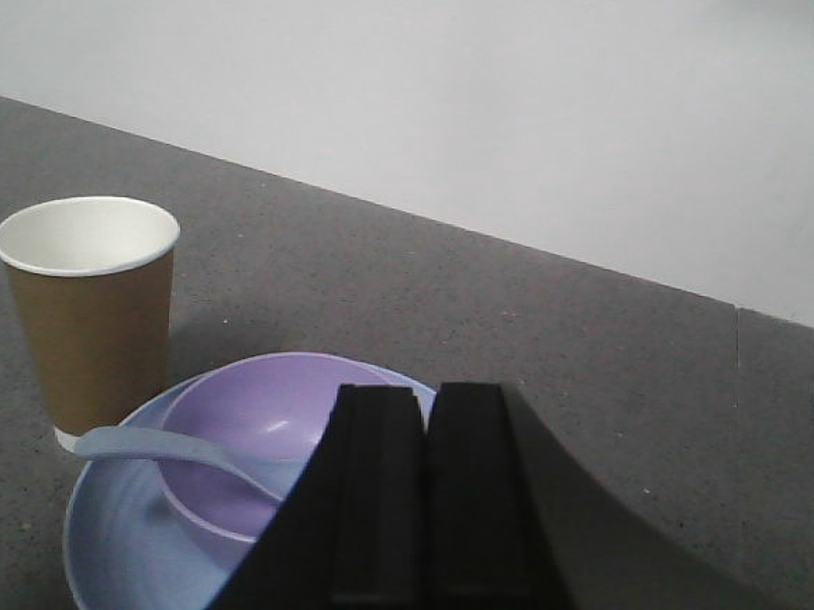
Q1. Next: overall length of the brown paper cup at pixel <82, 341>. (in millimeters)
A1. Roughly 124 millimeters

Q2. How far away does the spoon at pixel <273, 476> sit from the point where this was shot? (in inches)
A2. Roughly 14.5 inches

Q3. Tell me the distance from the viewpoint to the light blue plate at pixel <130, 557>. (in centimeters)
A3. Roughly 33.6 centimeters

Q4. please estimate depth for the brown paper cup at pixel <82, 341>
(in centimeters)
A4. Roughly 36.0 centimeters

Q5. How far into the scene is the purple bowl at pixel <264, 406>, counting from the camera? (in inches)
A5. Roughly 15.9 inches

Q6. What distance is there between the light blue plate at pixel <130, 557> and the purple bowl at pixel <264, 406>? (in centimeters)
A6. Roughly 10.0 centimeters

